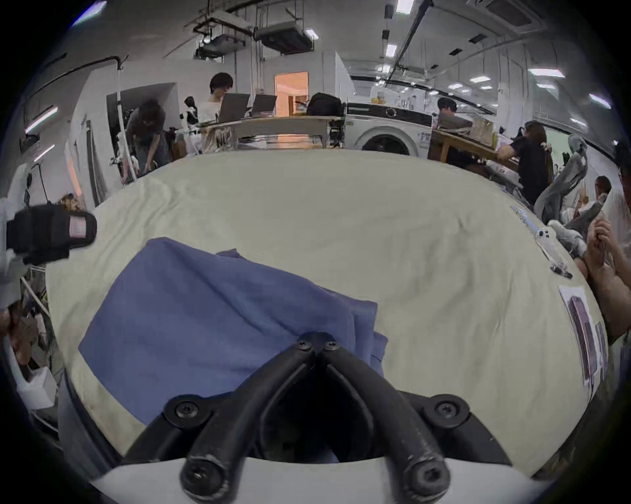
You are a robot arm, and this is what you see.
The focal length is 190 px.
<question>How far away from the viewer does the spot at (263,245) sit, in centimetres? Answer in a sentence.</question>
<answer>Along the camera's viewing axis, the spot at (263,245) is 22.6 centimetres out.</answer>
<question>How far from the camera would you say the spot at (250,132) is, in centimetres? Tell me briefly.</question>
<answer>The depth of the spot at (250,132) is 111.8 centimetres.</answer>
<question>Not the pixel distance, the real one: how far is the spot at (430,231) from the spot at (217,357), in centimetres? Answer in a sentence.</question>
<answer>The real-world distance between the spot at (430,231) and the spot at (217,357) is approximately 31.9 centimetres.</answer>
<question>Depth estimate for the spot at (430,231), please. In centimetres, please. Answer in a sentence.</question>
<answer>The estimated depth of the spot at (430,231) from the camera is 24.6 centimetres.</answer>
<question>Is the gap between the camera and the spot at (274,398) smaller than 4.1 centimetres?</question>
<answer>No.</answer>
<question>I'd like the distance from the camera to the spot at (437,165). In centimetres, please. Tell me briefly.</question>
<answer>The depth at the spot at (437,165) is 69.9 centimetres.</answer>
